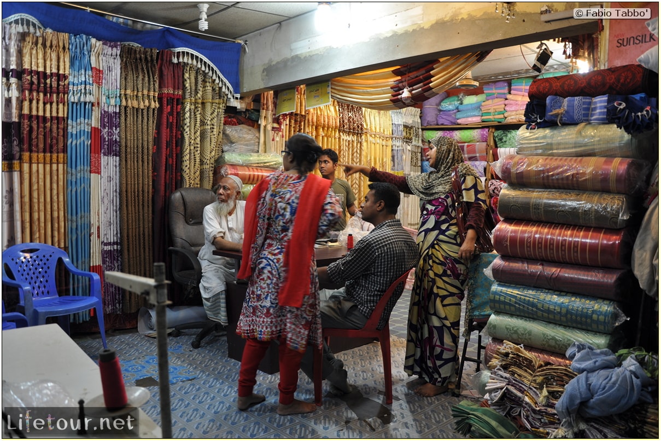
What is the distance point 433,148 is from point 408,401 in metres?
1.61

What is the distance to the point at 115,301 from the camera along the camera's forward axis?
4500 millimetres

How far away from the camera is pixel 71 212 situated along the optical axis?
4262mm

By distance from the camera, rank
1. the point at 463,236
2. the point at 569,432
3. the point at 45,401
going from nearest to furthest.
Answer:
1. the point at 45,401
2. the point at 569,432
3. the point at 463,236

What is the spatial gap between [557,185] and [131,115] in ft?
11.9

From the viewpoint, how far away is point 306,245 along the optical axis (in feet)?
8.80

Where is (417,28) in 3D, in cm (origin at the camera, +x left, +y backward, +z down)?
(-61, -359, -135)

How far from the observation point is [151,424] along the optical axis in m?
1.27

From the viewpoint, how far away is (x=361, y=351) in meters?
4.07

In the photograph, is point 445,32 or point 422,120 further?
point 422,120

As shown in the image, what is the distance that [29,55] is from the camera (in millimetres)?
4012

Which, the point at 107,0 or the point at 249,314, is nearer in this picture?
the point at 249,314

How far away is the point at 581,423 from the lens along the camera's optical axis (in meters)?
2.05

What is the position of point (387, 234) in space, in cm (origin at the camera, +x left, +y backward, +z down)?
(-33, -292, 8)

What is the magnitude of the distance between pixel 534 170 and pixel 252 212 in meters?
1.52

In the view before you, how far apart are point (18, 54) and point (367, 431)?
12.6 feet

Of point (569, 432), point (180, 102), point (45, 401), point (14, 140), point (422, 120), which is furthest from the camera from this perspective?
point (422, 120)

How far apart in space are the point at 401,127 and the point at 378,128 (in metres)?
0.51

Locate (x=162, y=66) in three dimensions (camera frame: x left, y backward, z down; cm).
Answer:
(157, -474, -144)

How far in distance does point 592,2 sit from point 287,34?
8.78 ft

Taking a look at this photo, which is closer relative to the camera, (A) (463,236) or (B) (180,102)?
(A) (463,236)

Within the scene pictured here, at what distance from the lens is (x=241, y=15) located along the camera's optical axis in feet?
14.7

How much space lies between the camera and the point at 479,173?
727 cm
